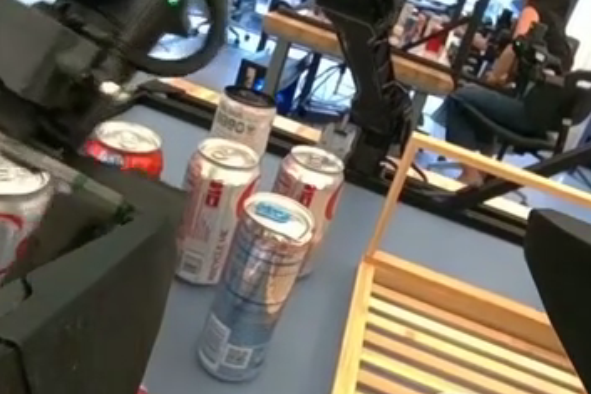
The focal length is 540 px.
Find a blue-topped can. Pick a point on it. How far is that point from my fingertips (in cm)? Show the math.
Where the fingertips would meet: pixel (350, 234), depth ≈ 11.0 cm
Blue-topped can: pixel (273, 232), depth ≈ 35.9 cm
Forward = object depth - fingertip depth = 35.9 - 11.0 = 24.9 cm
Right of the fingertips ≈ -2.8 cm
Down from the fingertips ≈ 4.2 cm
Straight-line distance = sqrt(forward^2 + right^2 + down^2) = sqrt(24.9^2 + (-2.8)^2 + 4.2^2) = 25.4 cm
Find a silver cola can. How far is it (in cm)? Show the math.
Pixel: (221, 170)
Edges: (181, 279), (235, 143)
Size in the image = sqrt((235 - 181)^2 + (279 - 143)^2) = 146 px
Physical size ≈ 12.9 cm
Distance from the camera = focal length * physical size / size in the image = 540 * 12.9 / 146 = 47.7 cm
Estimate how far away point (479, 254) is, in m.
0.702
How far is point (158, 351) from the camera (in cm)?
40.4
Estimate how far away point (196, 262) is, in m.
0.474
